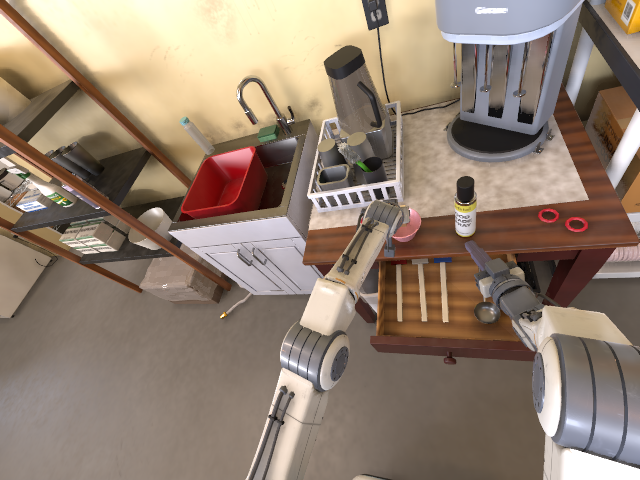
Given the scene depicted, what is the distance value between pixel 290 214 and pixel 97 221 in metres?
1.516

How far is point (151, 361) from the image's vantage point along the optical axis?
200.0 cm

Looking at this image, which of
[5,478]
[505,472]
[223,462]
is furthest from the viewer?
[5,478]

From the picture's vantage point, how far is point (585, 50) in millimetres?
930

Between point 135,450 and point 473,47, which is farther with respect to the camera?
point 135,450

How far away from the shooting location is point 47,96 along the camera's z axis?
4.321 ft

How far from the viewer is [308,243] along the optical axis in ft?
3.443

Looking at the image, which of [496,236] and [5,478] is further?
[5,478]

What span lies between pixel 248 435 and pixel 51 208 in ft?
5.338

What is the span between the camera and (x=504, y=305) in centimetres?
55.6

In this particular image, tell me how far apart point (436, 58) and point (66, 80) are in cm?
161.2

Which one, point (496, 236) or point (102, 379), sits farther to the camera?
point (102, 379)

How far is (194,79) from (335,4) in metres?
0.664

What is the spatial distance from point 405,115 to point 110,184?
147.4 centimetres

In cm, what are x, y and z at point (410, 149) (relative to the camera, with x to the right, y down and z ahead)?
(33.6, -33.6, 110.7)

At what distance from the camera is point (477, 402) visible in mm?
1232

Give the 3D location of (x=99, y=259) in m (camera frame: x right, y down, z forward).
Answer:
(-1.437, 0.127, 1.946)

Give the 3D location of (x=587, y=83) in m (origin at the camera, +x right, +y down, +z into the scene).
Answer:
(0.961, -0.562, 1.073)

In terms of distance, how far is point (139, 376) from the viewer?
197.0 centimetres

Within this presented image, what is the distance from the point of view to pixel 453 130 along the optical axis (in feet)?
3.412

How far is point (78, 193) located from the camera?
1.344 metres

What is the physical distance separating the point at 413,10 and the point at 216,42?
71.5 centimetres

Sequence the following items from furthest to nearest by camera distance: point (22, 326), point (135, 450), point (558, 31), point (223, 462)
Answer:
1. point (22, 326)
2. point (135, 450)
3. point (223, 462)
4. point (558, 31)
